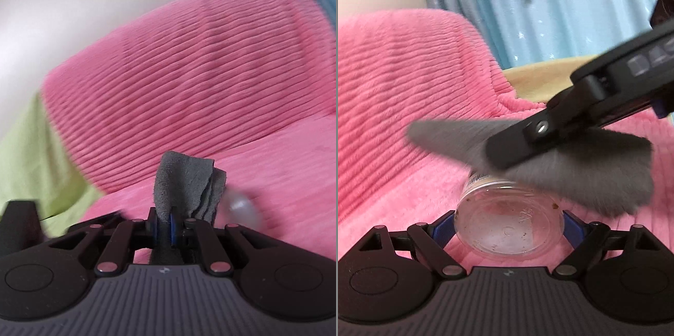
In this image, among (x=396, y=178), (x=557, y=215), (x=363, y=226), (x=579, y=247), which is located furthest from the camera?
(x=396, y=178)

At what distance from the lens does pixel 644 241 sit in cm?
7.6

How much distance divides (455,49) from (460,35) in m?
0.064

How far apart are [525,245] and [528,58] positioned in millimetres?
642

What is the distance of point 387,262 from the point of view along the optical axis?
0.195 ft

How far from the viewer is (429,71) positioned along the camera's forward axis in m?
0.396

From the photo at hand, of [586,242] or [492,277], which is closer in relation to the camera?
[492,277]

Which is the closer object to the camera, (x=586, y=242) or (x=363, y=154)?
(x=586, y=242)

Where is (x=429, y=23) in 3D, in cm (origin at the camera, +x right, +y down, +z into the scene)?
(-20.0, -37.9, 38.3)

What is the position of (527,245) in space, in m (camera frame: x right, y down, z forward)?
(0.015, 0.055, 0.132)

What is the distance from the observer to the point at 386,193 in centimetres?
31.0

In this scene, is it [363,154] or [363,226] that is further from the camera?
[363,154]

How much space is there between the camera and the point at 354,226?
0.780 ft

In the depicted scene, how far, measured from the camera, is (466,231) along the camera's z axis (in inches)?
5.20

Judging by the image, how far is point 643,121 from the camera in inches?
13.46

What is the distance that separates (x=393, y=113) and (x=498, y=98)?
1.130 feet

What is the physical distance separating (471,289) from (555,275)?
3.0cm

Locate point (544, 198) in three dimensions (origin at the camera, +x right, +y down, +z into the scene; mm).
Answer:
(25, 20, 125)

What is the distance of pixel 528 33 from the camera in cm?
55.4

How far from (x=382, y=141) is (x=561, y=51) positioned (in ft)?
1.899

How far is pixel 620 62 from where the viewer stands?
55mm

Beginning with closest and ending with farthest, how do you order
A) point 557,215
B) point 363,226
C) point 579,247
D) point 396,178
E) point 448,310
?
point 448,310 < point 579,247 < point 557,215 < point 363,226 < point 396,178

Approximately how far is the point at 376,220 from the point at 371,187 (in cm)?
8.6
